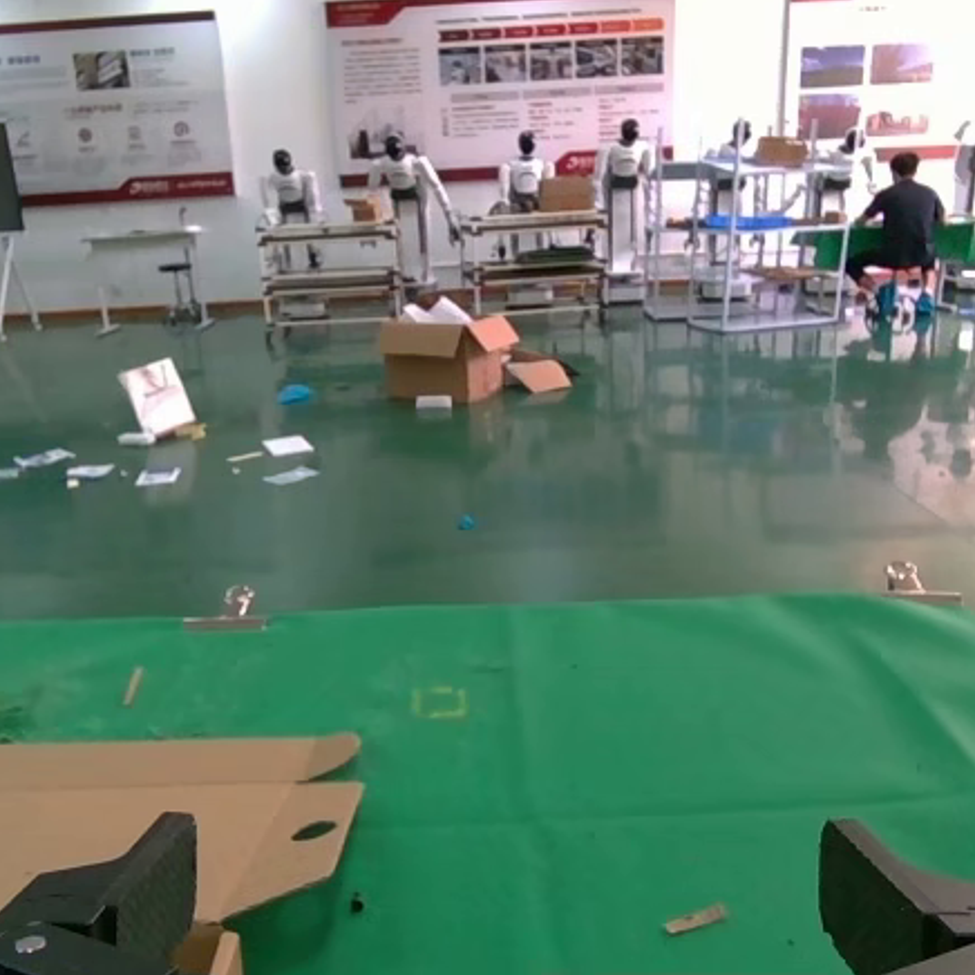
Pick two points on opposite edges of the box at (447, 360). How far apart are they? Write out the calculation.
True size: about 58.4 cm
Endpoints: (386, 363), (502, 358)
Size in the image = sqrt((502 - 386)^2 + (363 - 358)^2) = 116 px
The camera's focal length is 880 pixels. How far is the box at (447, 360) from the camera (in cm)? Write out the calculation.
Depth = focal length * true size / size in the image = 880 * 58.4 / 116 = 443.0 cm
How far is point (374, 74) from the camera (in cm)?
621.9
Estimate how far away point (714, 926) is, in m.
0.427
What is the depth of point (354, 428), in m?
4.281
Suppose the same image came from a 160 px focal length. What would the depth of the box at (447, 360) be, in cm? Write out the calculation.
Depth = focal length * true size / size in the image = 160 * 58.4 / 116 = 80.6 cm
